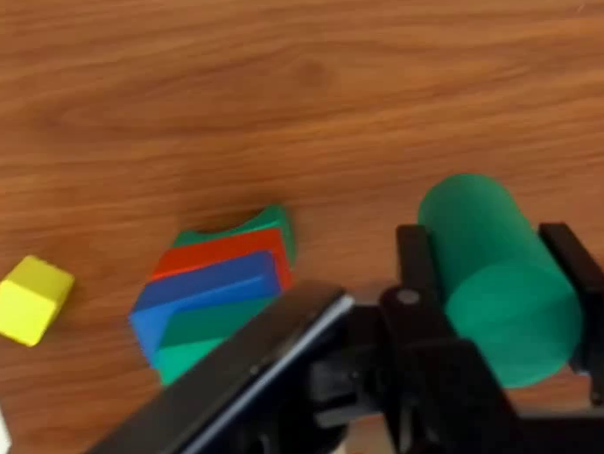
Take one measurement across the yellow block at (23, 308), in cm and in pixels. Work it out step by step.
Real size ≈ 4.0 cm
Edge pixels: (10, 336), (46, 262)
Size in pixels = √((46 − 10)² + (336 − 262)²) = 82 px
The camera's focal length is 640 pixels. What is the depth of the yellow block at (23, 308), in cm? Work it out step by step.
Depth = focal length × real size / size in pixels = 640 × 4.0 / 82 = 31.2 cm
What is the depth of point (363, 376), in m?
0.12
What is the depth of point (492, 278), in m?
0.13
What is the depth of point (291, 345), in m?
0.11
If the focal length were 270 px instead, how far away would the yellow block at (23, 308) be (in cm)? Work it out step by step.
Depth = focal length × real size / size in pixels = 270 × 4.0 / 82 = 13.2 cm
